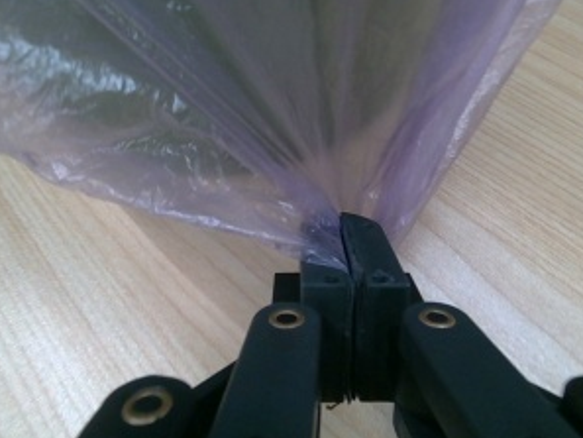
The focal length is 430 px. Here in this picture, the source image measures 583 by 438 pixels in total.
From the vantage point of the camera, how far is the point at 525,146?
14.8cm

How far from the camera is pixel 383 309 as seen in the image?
0.247 feet

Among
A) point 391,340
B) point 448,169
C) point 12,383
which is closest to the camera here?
point 391,340

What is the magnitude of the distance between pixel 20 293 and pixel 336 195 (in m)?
0.09

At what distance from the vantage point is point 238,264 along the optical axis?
0.400ft

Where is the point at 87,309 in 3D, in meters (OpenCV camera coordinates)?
(-0.057, 0.025, 0.120)

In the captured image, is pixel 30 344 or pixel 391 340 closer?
pixel 391 340

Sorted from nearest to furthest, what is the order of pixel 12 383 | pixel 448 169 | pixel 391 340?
pixel 391 340, pixel 12 383, pixel 448 169

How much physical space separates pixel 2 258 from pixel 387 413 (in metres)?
0.12

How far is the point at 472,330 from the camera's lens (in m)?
0.07

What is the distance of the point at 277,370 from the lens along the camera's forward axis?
0.192 ft

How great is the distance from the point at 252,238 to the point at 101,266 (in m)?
0.05

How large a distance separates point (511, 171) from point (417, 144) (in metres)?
0.04

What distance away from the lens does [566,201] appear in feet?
0.45

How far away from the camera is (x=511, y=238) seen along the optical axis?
0.424 ft

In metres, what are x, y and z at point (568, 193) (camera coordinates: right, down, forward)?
(0.091, -0.008, 0.138)

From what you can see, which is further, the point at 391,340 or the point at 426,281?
the point at 426,281

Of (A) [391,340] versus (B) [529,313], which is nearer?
(A) [391,340]

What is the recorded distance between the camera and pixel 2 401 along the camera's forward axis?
4.27 inches

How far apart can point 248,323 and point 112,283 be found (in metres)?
0.04

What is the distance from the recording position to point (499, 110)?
0.513 ft

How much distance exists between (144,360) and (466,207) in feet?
0.35

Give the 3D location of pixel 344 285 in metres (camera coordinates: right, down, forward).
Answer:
(0.010, 0.012, 0.078)
